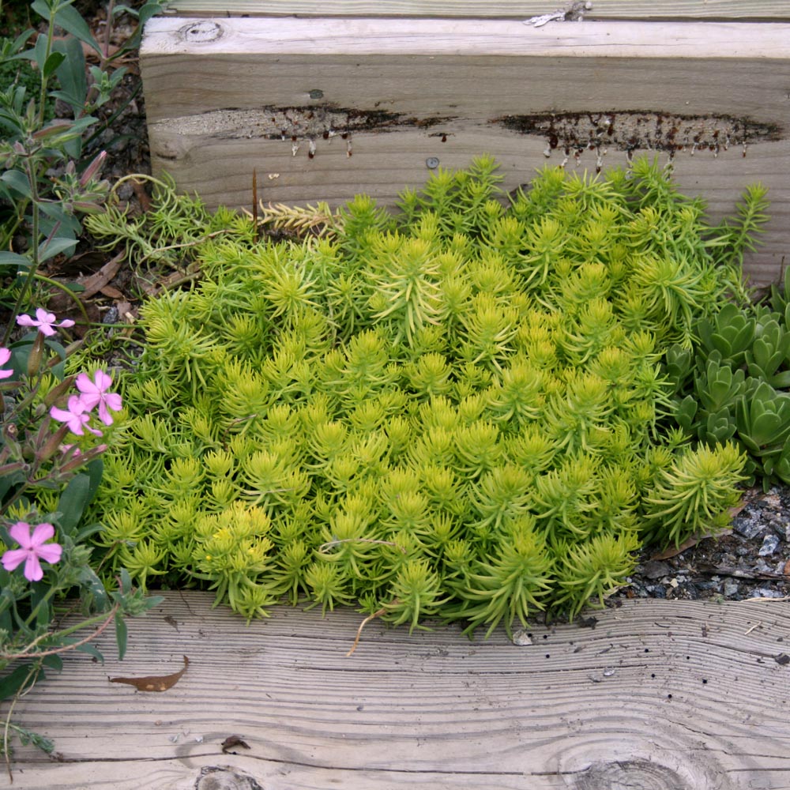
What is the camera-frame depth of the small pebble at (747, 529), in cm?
119.2
